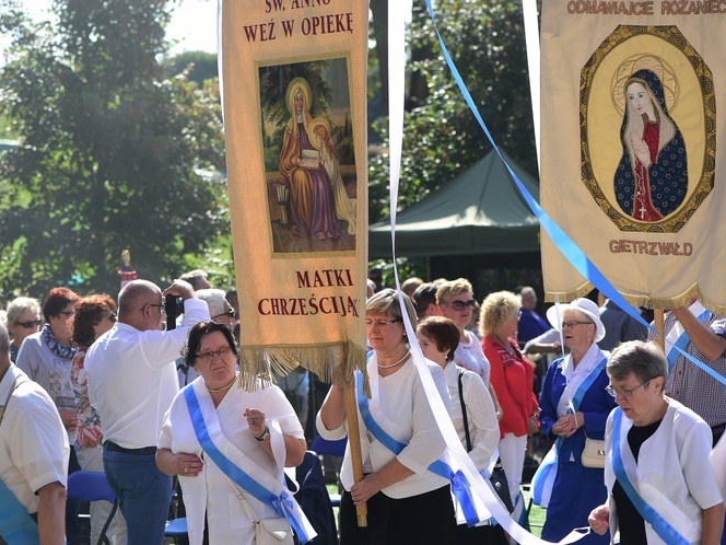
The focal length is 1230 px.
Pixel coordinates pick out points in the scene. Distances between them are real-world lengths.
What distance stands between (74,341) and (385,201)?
37.3ft

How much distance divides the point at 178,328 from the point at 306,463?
1005mm

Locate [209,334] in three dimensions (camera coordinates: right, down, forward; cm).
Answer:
(-70, 28, 559)

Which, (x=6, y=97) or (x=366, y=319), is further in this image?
(x=6, y=97)

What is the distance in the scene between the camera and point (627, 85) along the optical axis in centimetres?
572

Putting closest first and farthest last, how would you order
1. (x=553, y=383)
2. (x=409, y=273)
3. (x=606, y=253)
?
(x=606, y=253) < (x=553, y=383) < (x=409, y=273)

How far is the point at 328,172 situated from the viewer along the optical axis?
16.1 feet

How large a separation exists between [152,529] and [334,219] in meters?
2.55

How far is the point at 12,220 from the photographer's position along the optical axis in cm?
2360

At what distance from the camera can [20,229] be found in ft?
77.4

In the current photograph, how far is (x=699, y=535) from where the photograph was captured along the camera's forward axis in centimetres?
467

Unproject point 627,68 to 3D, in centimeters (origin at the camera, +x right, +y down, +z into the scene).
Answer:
(122, -94, 571)

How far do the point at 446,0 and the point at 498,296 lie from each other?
535 inches

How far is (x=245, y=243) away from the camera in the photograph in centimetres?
507

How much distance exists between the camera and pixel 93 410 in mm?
8029

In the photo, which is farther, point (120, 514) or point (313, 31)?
point (120, 514)

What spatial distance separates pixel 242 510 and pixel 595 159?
7.50 feet

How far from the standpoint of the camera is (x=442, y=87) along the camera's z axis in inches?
798

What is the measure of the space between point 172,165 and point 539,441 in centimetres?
1288

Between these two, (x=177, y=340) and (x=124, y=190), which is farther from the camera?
(x=124, y=190)

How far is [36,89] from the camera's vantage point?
22.9 metres

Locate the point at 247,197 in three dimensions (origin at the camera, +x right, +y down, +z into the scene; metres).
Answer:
(-0.47, -0.31, 5.06)

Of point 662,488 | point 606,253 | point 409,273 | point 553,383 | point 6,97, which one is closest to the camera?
point 662,488
